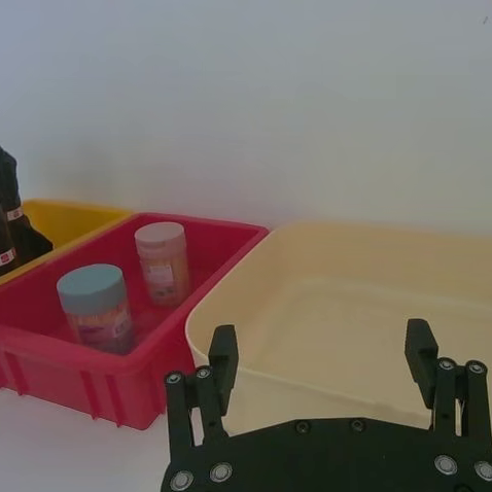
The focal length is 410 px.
Prompt: Grasp planning: width of the pink-lidded jar near x=161, y=241 (cm)?
Response: 4.3 cm

Prompt: Distance of the lid near x=92, y=288 from the lens (cm)?
Response: 31.4 cm

Prompt: length the pink-lidded jar near x=161, y=241 please
[cm]
Response: 8.8 cm

